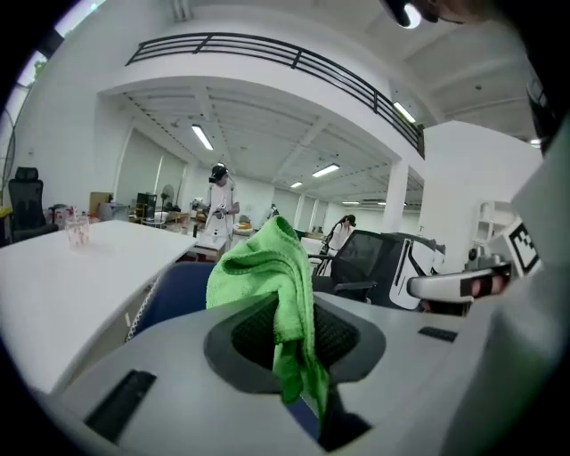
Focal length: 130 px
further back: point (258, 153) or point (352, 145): point (258, 153)
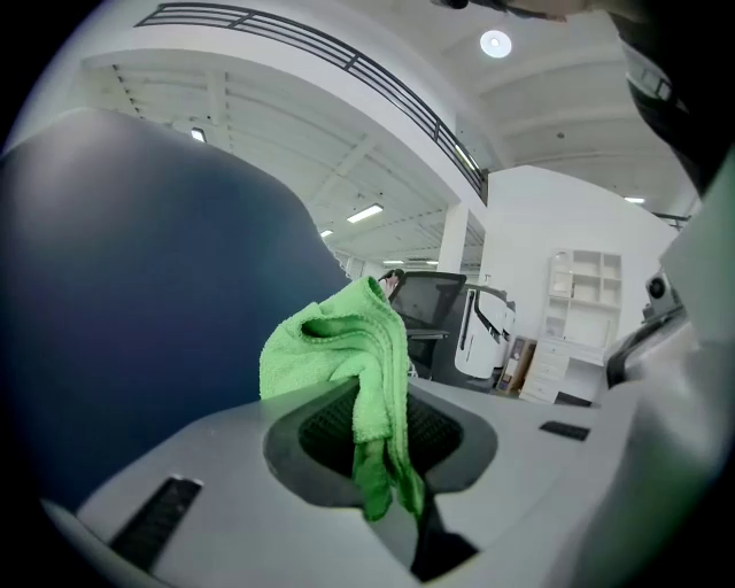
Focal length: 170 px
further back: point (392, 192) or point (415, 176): point (392, 192)
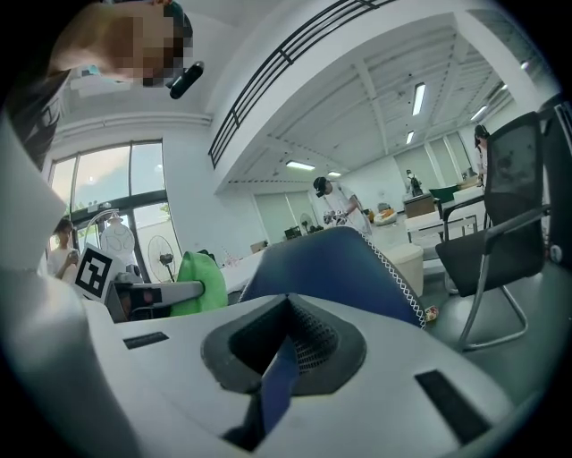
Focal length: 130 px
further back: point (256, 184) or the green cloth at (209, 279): point (256, 184)
